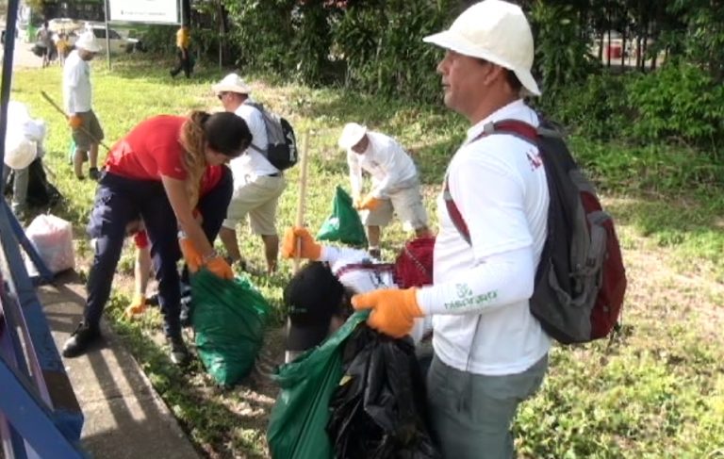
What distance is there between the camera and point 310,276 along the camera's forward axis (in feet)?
9.21

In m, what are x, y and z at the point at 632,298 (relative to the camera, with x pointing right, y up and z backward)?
(1.79, -0.46, -5.16)

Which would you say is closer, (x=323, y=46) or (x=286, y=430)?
(x=286, y=430)

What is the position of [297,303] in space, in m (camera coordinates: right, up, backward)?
(-0.23, -0.26, -2.78)

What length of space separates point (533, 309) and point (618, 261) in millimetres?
278

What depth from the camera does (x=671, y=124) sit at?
27.5ft

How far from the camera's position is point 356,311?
229 centimetres

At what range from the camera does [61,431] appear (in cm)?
203

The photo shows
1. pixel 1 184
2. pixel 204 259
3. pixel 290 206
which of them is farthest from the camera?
pixel 290 206

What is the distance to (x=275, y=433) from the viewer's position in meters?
2.48

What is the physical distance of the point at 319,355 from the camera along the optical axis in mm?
2350

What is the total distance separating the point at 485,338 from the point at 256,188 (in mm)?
3430

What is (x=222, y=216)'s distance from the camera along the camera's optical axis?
173 inches

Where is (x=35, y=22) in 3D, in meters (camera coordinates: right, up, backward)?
(-10.96, 6.96, -26.17)

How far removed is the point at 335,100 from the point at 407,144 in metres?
3.09

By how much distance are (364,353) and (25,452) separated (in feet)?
3.54

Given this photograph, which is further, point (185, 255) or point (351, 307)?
point (185, 255)

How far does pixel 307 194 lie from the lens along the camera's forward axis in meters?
7.53

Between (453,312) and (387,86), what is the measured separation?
10.3 metres

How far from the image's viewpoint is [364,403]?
2178 mm

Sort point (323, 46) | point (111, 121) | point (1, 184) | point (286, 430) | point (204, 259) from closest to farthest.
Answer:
point (286, 430) < point (1, 184) < point (204, 259) < point (111, 121) < point (323, 46)

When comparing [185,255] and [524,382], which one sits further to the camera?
[185,255]

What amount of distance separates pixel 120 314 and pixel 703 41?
22.2 ft
